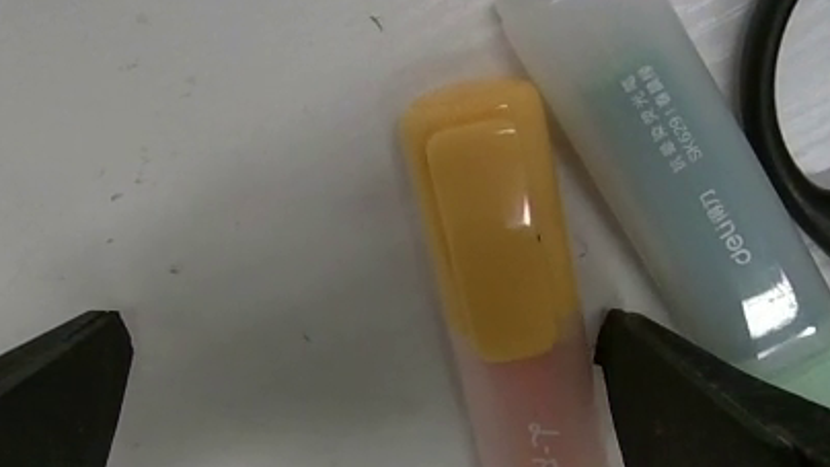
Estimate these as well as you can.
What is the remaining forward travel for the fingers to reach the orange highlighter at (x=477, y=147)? 1 centimeter
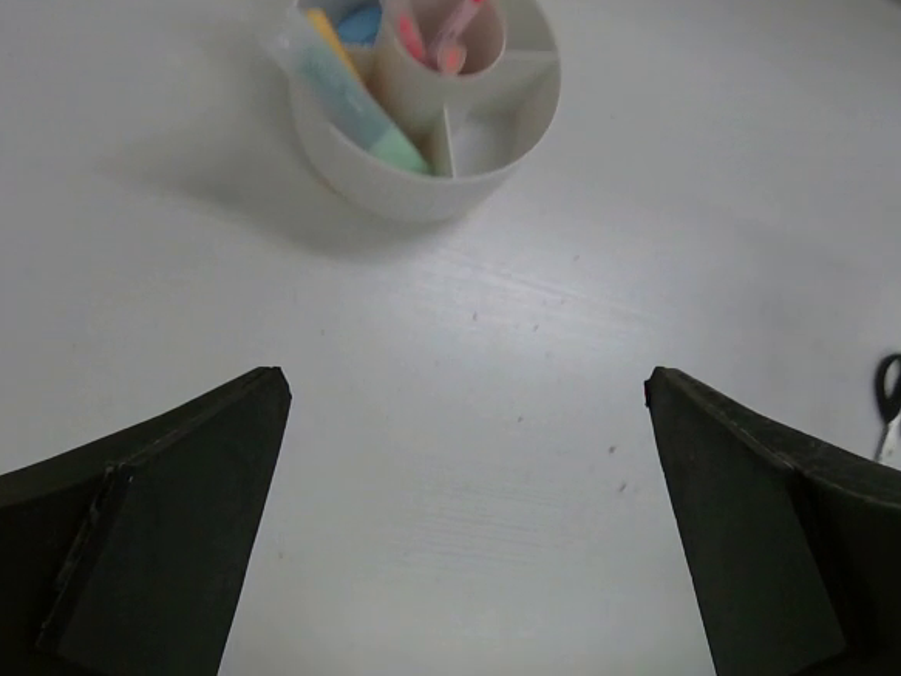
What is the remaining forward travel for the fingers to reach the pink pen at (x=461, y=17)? 23 centimeters
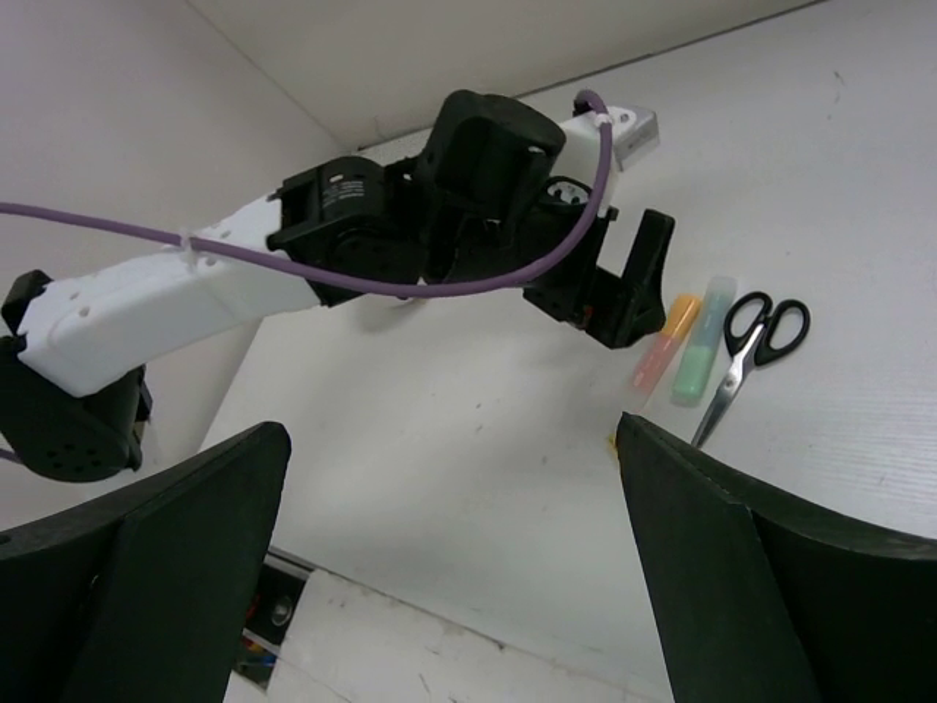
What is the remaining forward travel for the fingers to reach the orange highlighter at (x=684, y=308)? 28 centimeters
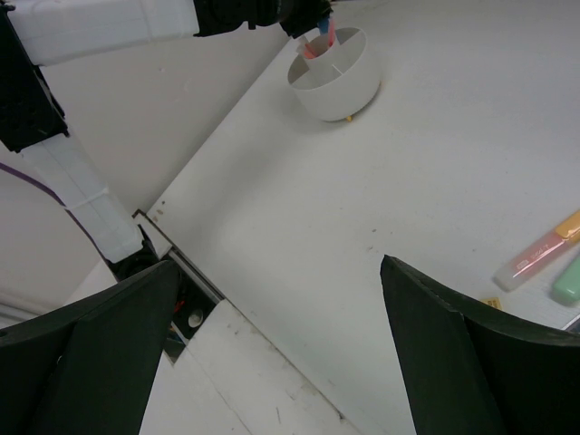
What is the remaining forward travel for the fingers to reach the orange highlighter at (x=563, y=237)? 13 centimeters
